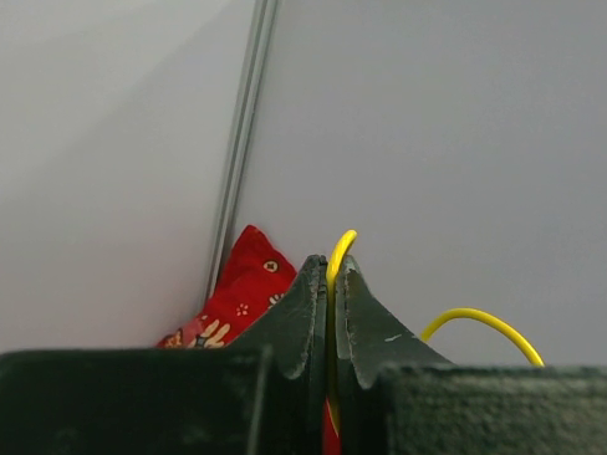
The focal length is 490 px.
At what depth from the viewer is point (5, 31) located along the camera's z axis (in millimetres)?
544

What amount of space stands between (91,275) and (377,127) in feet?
1.699

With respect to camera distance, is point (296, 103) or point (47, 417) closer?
point (47, 417)

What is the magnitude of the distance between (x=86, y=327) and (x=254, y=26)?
590 millimetres

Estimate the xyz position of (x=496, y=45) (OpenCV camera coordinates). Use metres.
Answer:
(0.288, -0.271, 0.694)

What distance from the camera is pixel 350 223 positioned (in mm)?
863

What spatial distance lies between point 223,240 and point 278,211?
14.0cm

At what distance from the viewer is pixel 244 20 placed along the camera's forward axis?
0.853 meters

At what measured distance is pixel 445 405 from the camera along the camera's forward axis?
1.25 inches

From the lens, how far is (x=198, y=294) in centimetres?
102.6

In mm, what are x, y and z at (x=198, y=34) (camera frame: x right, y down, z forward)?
(-169, -313, 777)

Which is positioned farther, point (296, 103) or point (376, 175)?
point (296, 103)

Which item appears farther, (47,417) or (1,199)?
(1,199)

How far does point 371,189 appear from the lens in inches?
32.73

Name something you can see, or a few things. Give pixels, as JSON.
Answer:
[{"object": "yellow cable", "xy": [338, 244]}]

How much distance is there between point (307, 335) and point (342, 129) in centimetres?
78.2

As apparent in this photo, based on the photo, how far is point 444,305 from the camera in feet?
2.607

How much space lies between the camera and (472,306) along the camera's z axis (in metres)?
0.771
